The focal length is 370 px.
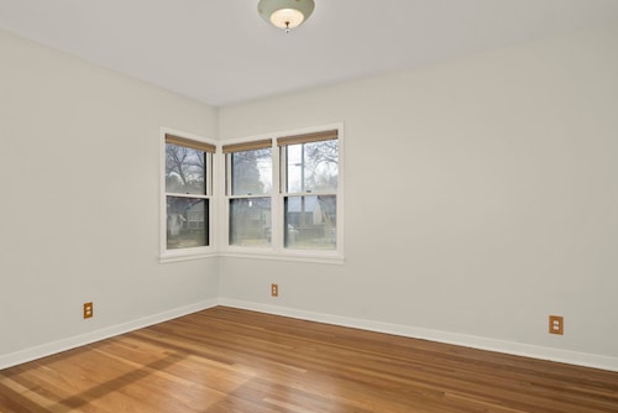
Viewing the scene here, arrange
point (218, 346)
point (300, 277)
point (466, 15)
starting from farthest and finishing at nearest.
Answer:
point (300, 277) → point (218, 346) → point (466, 15)

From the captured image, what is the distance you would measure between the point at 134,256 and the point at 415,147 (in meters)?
2.93

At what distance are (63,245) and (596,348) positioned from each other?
425 cm

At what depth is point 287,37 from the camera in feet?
9.66

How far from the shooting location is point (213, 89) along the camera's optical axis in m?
4.06

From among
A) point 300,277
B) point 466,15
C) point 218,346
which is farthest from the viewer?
point 300,277

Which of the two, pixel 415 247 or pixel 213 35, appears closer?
pixel 213 35

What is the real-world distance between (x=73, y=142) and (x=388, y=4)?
2.75m

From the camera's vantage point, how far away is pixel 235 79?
149 inches

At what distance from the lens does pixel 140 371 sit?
266 centimetres

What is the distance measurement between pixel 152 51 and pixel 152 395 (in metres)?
2.65

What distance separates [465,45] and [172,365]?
3419 mm

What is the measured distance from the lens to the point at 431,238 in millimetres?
3435

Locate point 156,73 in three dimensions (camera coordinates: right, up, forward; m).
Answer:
(-1.49, 1.29, 3.60)

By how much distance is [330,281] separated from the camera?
3954mm

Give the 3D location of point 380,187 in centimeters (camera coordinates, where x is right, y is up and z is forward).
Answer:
(69, 19, 369)

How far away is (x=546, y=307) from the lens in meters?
2.97

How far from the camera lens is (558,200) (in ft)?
9.64

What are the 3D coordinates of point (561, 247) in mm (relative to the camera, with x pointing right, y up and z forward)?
(1930, -319, 2926)

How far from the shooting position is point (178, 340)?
3332 mm

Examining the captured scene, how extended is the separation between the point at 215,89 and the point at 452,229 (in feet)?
9.25

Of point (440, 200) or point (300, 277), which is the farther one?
point (300, 277)

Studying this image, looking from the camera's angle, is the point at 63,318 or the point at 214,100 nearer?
the point at 63,318
